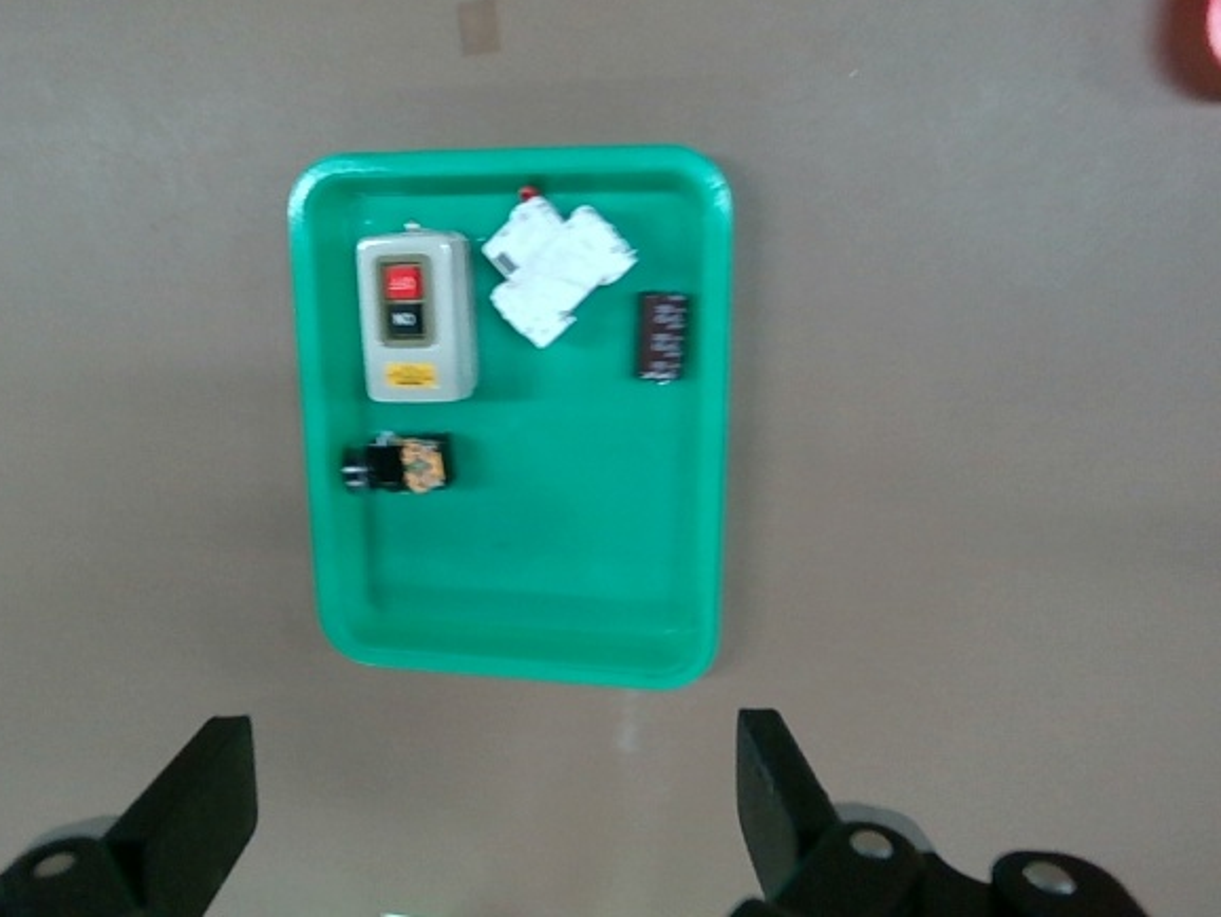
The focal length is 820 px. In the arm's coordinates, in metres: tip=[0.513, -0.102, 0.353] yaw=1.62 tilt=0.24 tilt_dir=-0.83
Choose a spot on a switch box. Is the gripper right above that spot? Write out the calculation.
Switch box: pixel (415, 320)
Going straight down, the gripper lands at: (639, 383)
Gap right in the picture: about -0.124 m
Gap up in the picture: about 0.045 m
Picture right, in the arm's axes = (cos(yaw), sin(yaw)) = (cos(1.62), sin(1.62)) = (-0.049, 0.999)
Picture up, in the arm's axes = (-sin(yaw), cos(yaw)) = (-0.999, -0.049)
Move = gap right * picture right + gap up * picture up = -0.124 * (-0.049, 0.999) + 0.045 * (-0.999, -0.049) = (-0.039, -0.126) m
New position = tip + move = (0.513, -0.102) + (-0.039, -0.126) = (0.474, -0.228) m
Length of the move = sqrt((-0.039)^2 + (-0.126)^2) = 0.132 m
Lined up (within 0.02 m)? 0.132 >= 0.02, so no
